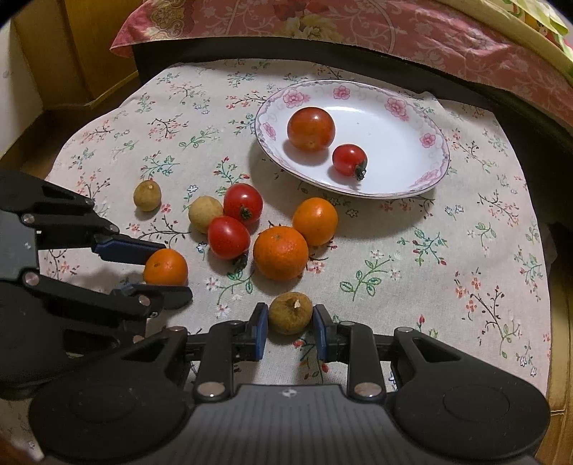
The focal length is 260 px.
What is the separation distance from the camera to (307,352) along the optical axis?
0.519 ft

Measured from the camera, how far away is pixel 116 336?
9.3 centimetres

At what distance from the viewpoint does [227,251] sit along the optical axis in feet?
0.565

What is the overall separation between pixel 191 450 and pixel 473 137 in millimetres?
390

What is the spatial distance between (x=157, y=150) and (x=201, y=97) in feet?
0.354

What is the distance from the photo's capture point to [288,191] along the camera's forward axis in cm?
22.1

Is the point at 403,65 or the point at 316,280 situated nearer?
the point at 316,280

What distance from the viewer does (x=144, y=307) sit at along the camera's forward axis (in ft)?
0.390

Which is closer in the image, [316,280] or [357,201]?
[316,280]

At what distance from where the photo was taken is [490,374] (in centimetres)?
5.1

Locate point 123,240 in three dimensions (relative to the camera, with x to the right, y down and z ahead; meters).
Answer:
(-0.103, -0.006, 0.143)

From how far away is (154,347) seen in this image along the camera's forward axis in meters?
0.078

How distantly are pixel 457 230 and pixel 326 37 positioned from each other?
0.308 metres

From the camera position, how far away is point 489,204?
215 mm

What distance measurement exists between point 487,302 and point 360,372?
174 millimetres

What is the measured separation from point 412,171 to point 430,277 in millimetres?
101

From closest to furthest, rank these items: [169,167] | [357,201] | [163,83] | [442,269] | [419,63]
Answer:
[442,269]
[357,201]
[169,167]
[419,63]
[163,83]

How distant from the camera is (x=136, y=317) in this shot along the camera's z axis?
4.39 inches

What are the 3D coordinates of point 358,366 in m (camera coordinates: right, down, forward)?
(0.020, 0.033, 0.069)

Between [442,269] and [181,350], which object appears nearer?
[181,350]

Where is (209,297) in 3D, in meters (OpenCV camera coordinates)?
(-0.054, 0.033, 0.175)

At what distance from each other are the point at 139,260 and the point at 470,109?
0.441 metres

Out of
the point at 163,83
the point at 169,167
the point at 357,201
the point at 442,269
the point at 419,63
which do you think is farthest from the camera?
the point at 163,83
